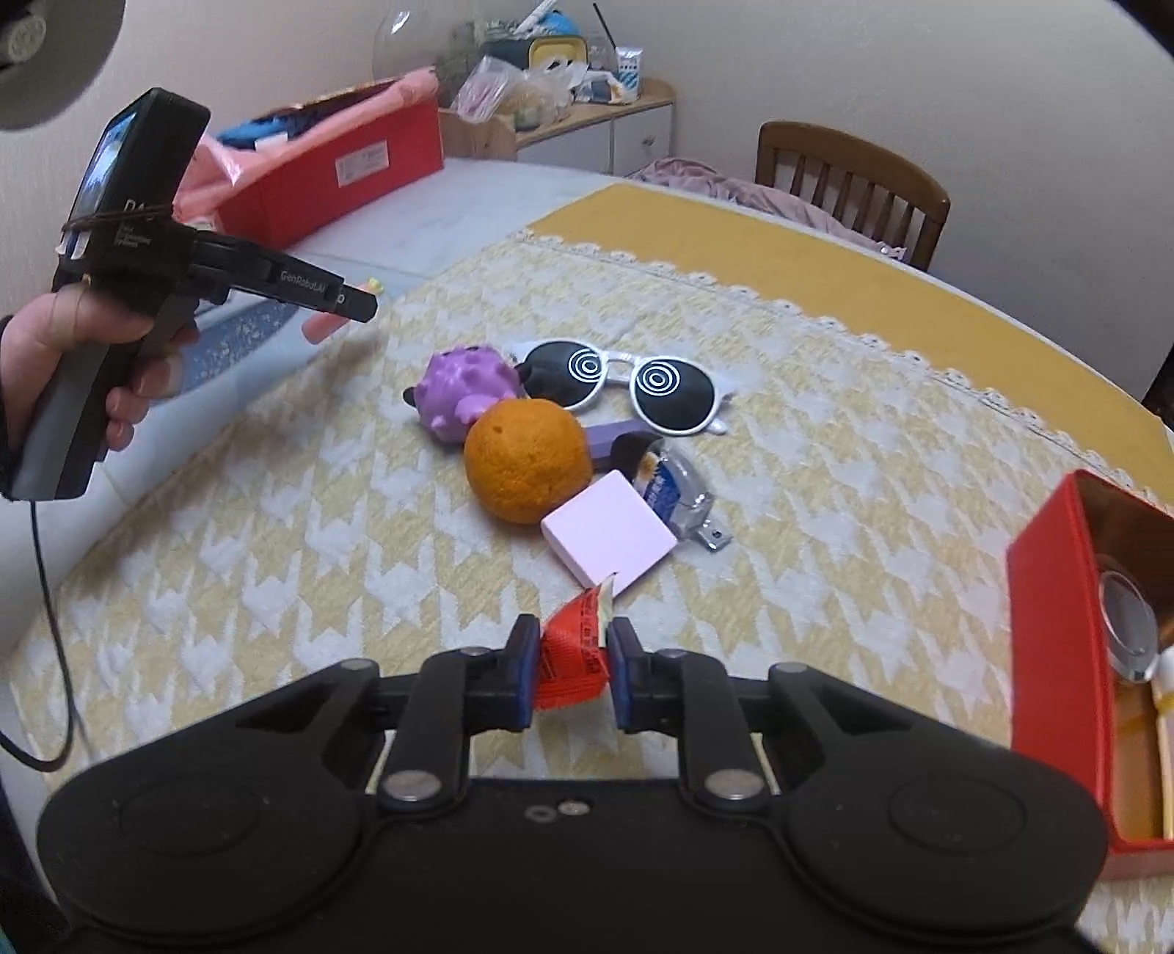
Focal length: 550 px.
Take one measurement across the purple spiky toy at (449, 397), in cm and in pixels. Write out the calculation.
Physical size ≈ 5.1 cm
Endpoints: (420, 419), (503, 359)
Size in pixels = √((503 - 420)² + (419 - 359)²) = 102 px
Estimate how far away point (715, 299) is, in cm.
37.7
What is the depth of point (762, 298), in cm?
37.9
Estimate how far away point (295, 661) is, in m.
0.202
